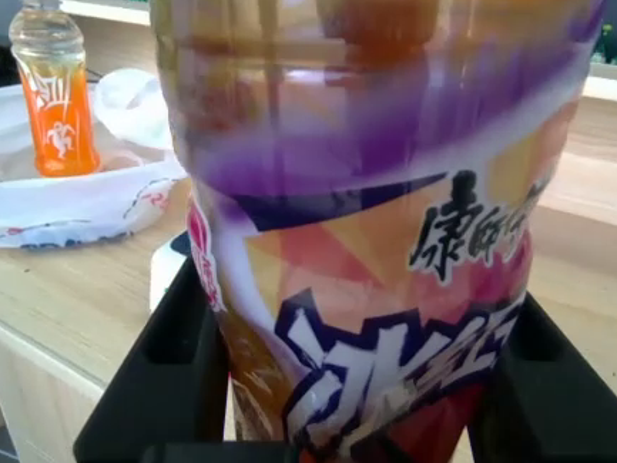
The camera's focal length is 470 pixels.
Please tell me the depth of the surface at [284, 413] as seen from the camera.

Roughly 8.2 cm.

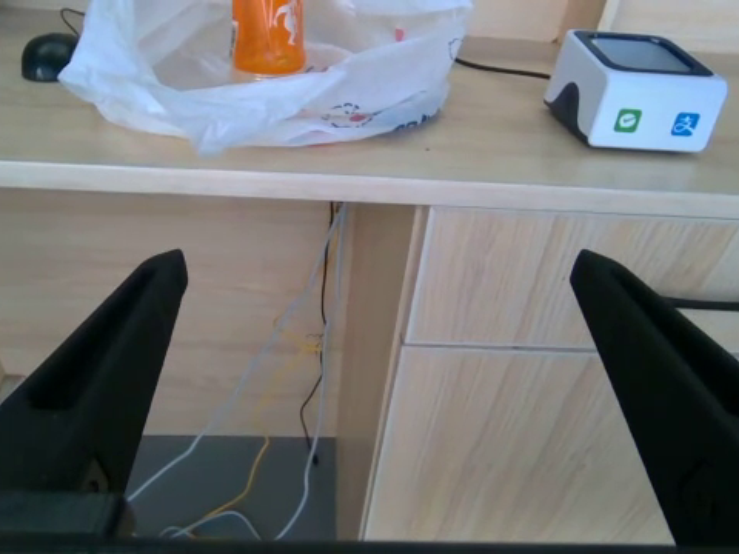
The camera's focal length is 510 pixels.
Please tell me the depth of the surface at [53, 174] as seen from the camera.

Roughly 31.2 cm.

